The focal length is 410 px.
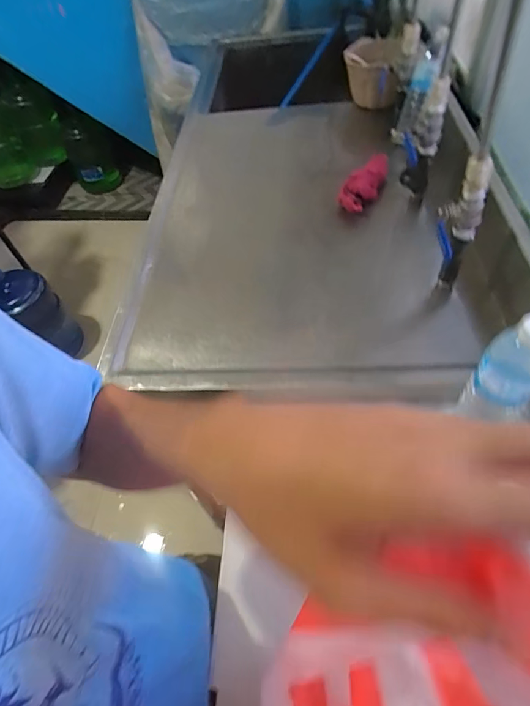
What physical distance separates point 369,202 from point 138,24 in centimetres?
132.8

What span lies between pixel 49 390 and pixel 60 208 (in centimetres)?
259.3

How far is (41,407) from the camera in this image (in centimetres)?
26.4

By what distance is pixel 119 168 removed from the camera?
232.7 centimetres

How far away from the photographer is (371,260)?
1.025 meters

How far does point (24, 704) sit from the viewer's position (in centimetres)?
19.1

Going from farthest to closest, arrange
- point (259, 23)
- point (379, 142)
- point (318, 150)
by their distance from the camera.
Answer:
point (259, 23), point (318, 150), point (379, 142)

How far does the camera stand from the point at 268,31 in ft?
4.834

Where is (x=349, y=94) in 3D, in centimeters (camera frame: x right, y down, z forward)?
(20.0, -61.6, 98.1)

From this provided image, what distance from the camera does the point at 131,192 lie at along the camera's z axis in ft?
8.065

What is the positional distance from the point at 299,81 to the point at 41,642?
1.473m

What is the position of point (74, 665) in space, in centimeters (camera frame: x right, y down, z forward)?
(-10.6, 17.3, 22.9)

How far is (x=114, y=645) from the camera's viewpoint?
267 millimetres

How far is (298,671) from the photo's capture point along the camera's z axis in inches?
7.62

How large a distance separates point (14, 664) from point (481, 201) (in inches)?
24.44

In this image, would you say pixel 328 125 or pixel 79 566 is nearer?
pixel 79 566

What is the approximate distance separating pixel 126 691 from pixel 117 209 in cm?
259.0

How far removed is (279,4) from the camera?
1.357 metres

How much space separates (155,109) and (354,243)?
1.140 meters

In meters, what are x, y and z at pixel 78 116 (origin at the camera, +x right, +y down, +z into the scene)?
(-0.969, -1.229, 2.141)

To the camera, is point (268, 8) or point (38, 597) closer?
point (38, 597)

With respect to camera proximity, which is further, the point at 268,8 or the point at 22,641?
the point at 268,8

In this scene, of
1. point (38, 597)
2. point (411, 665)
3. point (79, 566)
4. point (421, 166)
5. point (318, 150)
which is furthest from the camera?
point (318, 150)
